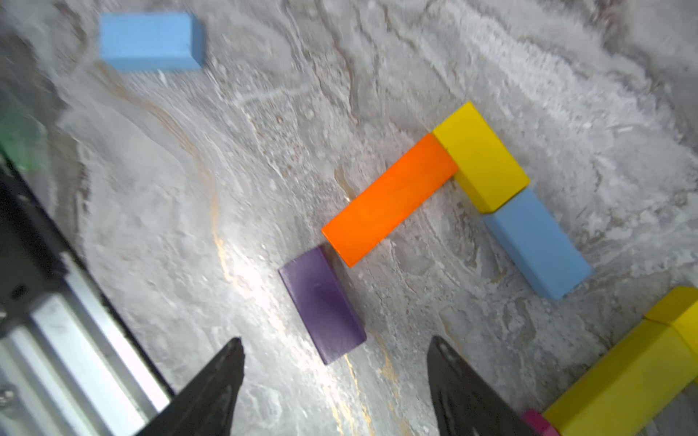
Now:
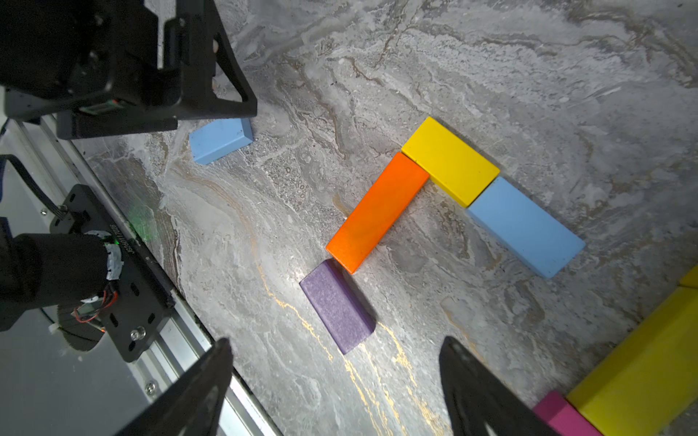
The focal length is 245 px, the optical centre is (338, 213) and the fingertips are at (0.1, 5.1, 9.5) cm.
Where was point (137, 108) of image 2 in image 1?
out of view
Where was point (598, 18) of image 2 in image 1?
[627, 56]
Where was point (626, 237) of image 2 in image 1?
[612, 269]
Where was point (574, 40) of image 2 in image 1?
[604, 70]
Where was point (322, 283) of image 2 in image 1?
[310, 274]
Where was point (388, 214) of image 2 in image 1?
[405, 204]
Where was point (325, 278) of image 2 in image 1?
[315, 268]
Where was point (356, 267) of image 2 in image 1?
[356, 260]
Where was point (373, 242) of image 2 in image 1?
[382, 234]
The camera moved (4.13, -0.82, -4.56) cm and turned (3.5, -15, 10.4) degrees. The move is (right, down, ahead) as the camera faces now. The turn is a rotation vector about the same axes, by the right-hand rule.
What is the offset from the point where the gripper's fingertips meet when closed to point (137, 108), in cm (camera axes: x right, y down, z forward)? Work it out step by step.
In image 1: out of view, so can't triangulate
Depth by eye ≈ 13.4 cm
Right of the camera ≈ -11.0 cm
Down from the camera ≈ -5.4 cm
From the fingertips = (right, down, depth) − fingertips = (-11.0, -5.4, 13.4) − (0.1, 5.1, 9.5) = (-11.1, -10.5, 3.9) cm
Between the fingers? no
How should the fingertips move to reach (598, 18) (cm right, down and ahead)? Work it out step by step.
In image 1: (627, 56)
Lens distortion: small
Without the rotation = (627, 56) rotated by (-3.5, 15, -10.4) degrees = (771, -63)
Shift in x = 771 − 598 = 173 px
Pixels from centre = 771 − 338 = 433 px
Depth = (focal length × move right − pixels from centre × move ahead) ÷ shift = (245 × 4.13 − 433 × (-4.56)) ÷ 173 = (1011.85 − (-1974.48)) ÷ 173 = 2986.33 ÷ 173 = 17.3 cm
Right of the camera ≈ 18.5 cm
Down from the camera ≈ -12.9 cm
From the fingertips = (right, down, depth) − fingertips = (18.5, -12.9, 17.3) − (0.1, 5.1, 9.5) = (18.4, -18.0, 7.8) cm
Between the fingers? no
